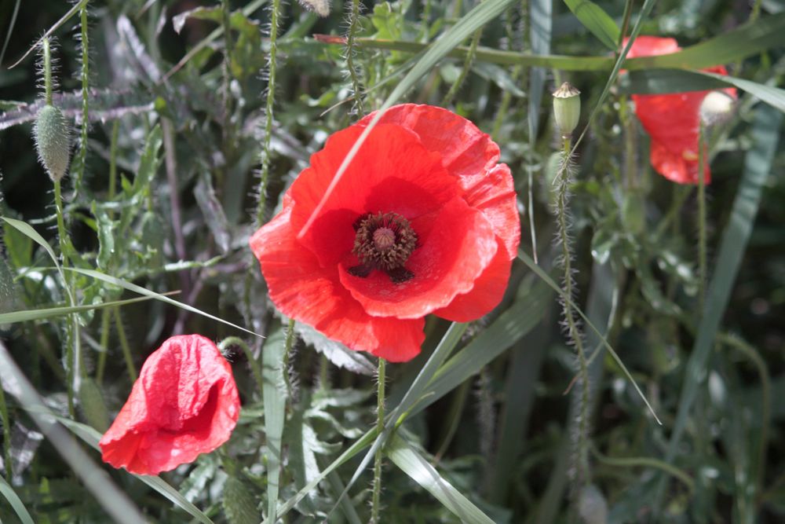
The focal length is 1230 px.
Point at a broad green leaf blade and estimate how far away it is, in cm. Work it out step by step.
Position in the image: (729, 259)
Endpoints: (669, 460), (773, 111)
Size in the image = √((773 − 669)² + (460 − 111)²) = 364 px
Actual size ≈ 12.2 cm
Depth = focal length × actual size ÷ size in the image = 1230 × 12.2 ÷ 364 = 41.2 cm
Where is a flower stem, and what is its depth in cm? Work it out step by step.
Position in the image: (568, 309)
Endpoints: (564, 137), (585, 481)
Size in the image = √((585 − 564)² + (481 − 137)²) = 345 px
Actual size ≈ 9.4 cm
Depth = focal length × actual size ÷ size in the image = 1230 × 9.4 ÷ 345 = 33.5 cm
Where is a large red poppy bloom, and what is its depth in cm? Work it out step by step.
Position in the image: (394, 233)
Endpoints: (281, 311), (498, 160)
Size in the image = √((498 − 281)² + (311 − 160)²) = 264 px
Actual size ≈ 6.7 cm
Depth = focal length × actual size ÷ size in the image = 1230 × 6.7 ÷ 264 = 31.2 cm
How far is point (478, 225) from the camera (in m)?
0.30
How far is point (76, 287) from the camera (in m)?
0.35
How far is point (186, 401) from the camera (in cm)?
30.8
